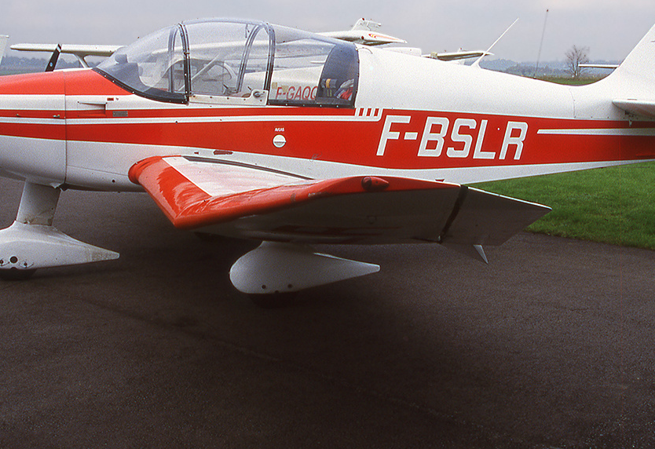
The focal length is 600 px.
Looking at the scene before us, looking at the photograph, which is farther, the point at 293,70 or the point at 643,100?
the point at 643,100

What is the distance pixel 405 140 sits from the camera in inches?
197

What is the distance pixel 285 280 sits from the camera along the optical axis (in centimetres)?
443

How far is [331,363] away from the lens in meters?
3.75

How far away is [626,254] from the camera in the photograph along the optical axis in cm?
627

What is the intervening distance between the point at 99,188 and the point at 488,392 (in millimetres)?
3449

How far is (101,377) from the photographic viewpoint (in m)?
3.51

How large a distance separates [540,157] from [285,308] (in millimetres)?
2733

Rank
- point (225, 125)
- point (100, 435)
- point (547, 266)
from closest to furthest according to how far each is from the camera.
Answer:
1. point (100, 435)
2. point (225, 125)
3. point (547, 266)

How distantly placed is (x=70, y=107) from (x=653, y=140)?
212 inches

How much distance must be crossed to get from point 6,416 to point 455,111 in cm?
391

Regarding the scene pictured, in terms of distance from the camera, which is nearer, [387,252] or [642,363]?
[642,363]

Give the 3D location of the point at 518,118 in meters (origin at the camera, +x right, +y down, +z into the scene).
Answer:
(1.71, -0.95, 5.27)

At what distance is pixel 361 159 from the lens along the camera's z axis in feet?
16.2

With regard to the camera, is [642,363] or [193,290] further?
[193,290]

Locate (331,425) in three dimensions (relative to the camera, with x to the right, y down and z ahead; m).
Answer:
(0.02, 1.02, 3.08)

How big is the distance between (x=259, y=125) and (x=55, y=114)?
1610 mm

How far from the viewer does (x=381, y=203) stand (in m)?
2.48

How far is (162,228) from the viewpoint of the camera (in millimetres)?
7033

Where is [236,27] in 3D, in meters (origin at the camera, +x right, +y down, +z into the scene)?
(-0.74, -1.62, 4.85)

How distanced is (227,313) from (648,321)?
3.19 m

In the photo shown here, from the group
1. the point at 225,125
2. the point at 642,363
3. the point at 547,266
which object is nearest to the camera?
the point at 642,363

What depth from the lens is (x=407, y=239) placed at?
2.97 m
